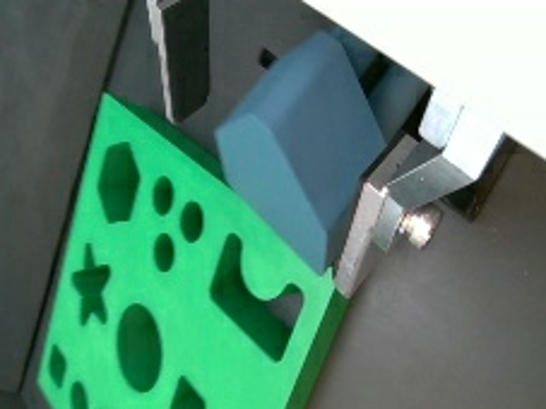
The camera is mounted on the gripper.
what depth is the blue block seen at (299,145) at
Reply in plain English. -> Its depth is about 13.8 cm.
